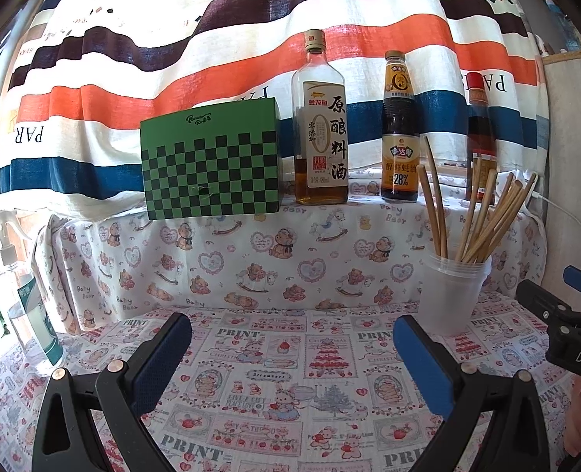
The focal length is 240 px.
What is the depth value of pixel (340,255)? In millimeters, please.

307

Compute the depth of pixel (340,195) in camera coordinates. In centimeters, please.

30.8

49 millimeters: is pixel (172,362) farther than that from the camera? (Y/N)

Y

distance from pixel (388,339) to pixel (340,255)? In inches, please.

4.9

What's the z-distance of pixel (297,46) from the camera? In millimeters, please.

283

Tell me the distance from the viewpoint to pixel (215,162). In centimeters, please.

25.2

